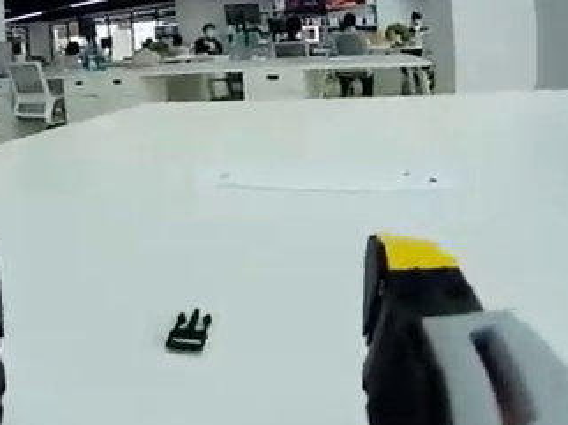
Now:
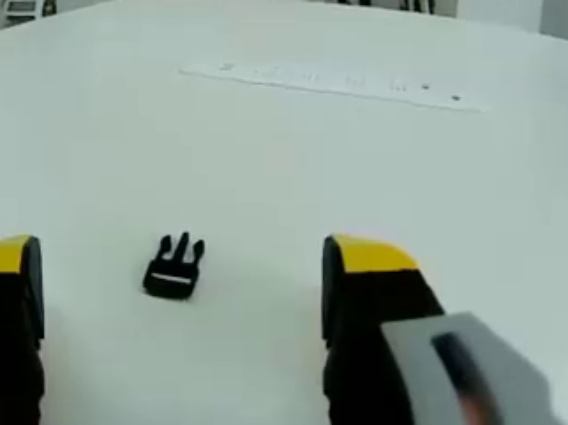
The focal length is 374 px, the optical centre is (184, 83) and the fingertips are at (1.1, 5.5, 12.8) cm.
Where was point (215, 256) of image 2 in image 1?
[220, 325]
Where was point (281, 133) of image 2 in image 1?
[275, 232]
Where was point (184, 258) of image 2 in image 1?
[196, 327]
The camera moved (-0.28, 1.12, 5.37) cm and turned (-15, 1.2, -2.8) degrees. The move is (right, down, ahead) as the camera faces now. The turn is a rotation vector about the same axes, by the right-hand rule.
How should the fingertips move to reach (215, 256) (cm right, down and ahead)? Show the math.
Match in image 1: (220, 325)
Lens distortion: too large to triangulate
Depth ≈ 14.3 cm
Right of the camera ≈ 1.3 cm
Down from the camera ≈ 7.2 cm
From the fingertips = (right, down, depth) - fingertips = (1.3, 7.2, 14.3) - (1.1, 5.5, 12.8) = (0.2, 1.7, 1.5) cm
Between the fingers? no
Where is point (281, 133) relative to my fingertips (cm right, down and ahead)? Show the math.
Match in image 1: (275, 232)
Lens distortion: too large to triangulate
Depth ≈ 24.2 cm
Right of the camera ≈ 6.5 cm
Down from the camera ≈ 3.3 cm
From the fingertips = (right, down, depth) - fingertips = (6.5, 3.3, 24.2) - (1.1, 5.5, 12.8) = (5.4, -2.2, 11.4) cm
Between the fingers? no
